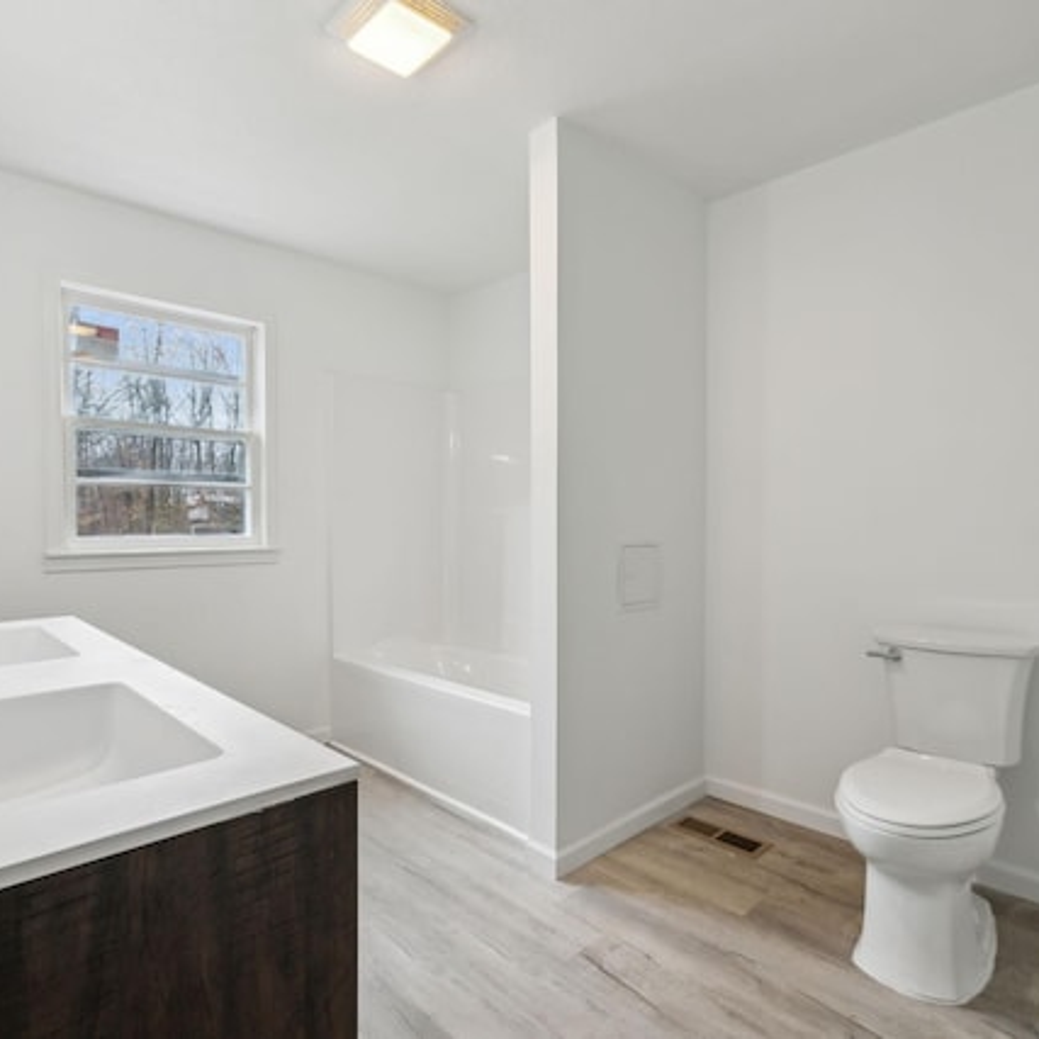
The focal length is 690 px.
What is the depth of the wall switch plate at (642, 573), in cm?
256.4
